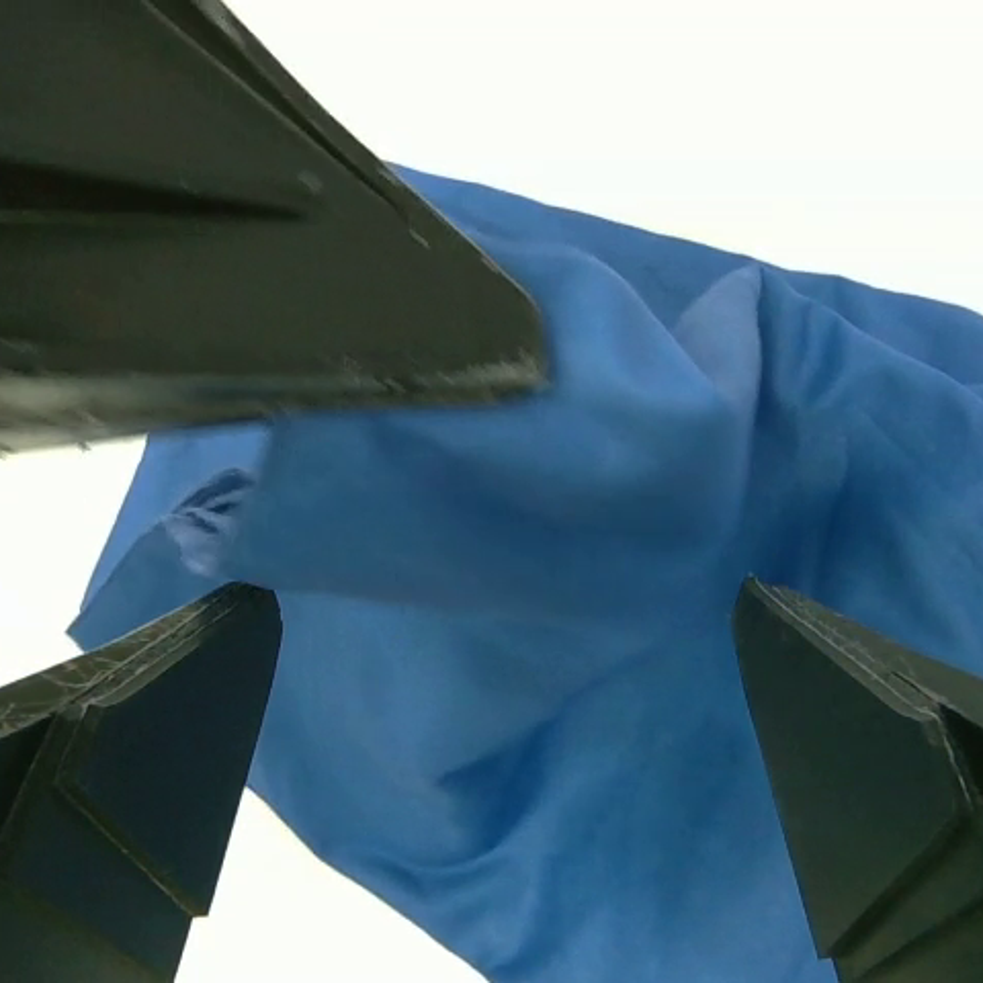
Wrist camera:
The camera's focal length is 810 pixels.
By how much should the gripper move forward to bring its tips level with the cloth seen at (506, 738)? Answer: 33 mm ahead.
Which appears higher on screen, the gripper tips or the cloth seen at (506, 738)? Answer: In the image, the gripper tips appear higher than the cloth seen at (506, 738).
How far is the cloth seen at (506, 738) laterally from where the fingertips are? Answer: Something like 3 mm right.
